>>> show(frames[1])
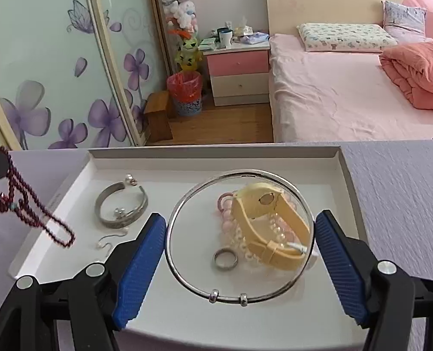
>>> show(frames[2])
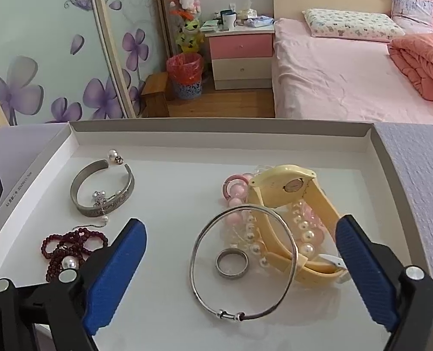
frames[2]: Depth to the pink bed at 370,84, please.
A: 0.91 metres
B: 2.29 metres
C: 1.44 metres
A
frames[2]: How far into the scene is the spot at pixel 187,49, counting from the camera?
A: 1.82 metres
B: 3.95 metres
A
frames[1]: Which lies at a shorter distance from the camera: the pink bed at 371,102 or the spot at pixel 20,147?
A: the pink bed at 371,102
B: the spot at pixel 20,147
B
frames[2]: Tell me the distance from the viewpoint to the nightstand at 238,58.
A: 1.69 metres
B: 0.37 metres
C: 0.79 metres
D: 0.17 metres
A
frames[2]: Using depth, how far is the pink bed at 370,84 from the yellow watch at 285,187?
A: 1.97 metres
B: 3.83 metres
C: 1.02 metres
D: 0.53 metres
C
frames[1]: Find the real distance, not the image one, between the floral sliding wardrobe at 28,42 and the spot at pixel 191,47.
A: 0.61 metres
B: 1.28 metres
B
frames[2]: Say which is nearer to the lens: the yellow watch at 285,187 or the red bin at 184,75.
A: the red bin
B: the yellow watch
B
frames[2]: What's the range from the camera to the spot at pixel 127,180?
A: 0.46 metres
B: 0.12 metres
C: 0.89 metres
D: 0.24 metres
D
